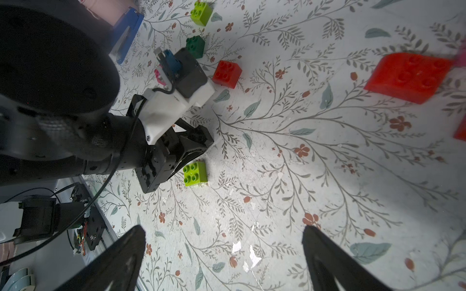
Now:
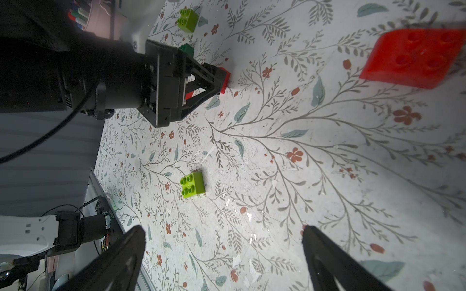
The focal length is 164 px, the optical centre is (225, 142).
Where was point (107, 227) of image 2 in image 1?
[86, 215]
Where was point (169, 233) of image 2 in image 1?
[162, 221]
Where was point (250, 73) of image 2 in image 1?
[263, 72]
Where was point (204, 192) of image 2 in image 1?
[206, 181]
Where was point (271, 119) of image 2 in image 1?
[281, 116]
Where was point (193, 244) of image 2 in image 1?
[190, 232]
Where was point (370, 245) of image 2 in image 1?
[364, 230]
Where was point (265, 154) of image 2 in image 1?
[273, 148]
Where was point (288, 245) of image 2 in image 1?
[290, 231]
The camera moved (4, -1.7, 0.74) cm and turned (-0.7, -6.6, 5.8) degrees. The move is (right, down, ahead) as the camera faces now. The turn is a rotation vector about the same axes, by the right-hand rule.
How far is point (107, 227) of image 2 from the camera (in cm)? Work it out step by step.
In image 1: (86, 215)
Lens distortion: small, but non-square pixels can throw off triangulation
Depth ≈ 46.0 cm
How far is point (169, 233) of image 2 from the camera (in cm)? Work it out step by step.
In image 1: (162, 221)
Lens distortion: small, but non-square pixels can throw off triangulation
Depth ≈ 30.8 cm
